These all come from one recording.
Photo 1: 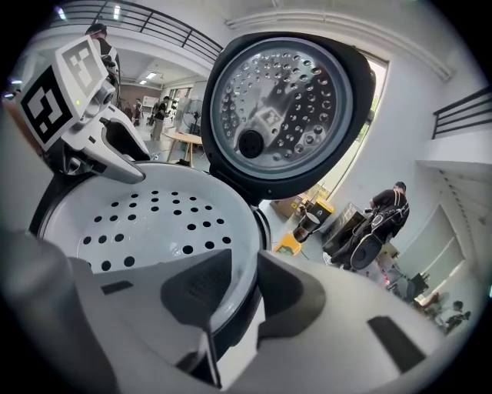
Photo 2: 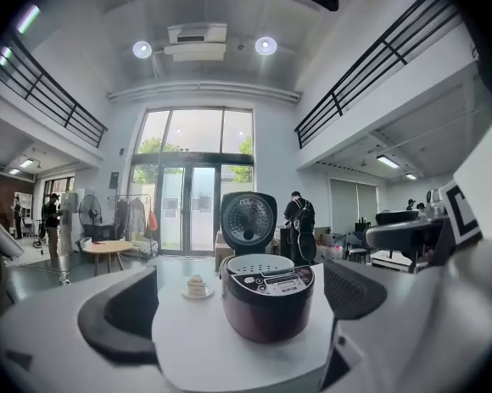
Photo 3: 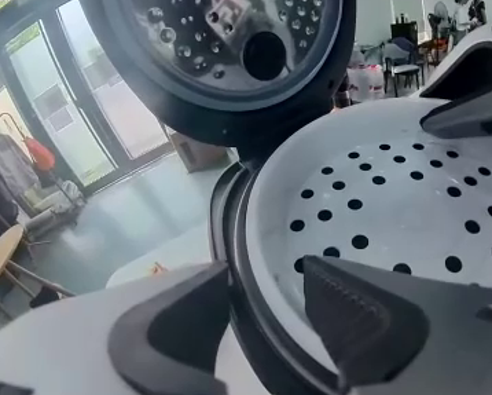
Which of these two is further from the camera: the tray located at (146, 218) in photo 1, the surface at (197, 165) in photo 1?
The surface at (197, 165) in photo 1.
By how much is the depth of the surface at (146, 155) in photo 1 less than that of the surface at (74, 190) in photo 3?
219.7 cm.
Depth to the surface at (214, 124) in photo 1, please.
20.1 cm.
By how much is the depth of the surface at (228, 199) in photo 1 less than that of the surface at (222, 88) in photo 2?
289.6 cm.
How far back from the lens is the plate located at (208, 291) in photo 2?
47.8 cm.
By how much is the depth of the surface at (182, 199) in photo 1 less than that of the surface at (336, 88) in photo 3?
3.8 cm.
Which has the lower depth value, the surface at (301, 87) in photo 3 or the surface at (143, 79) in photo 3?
The surface at (143, 79) in photo 3.
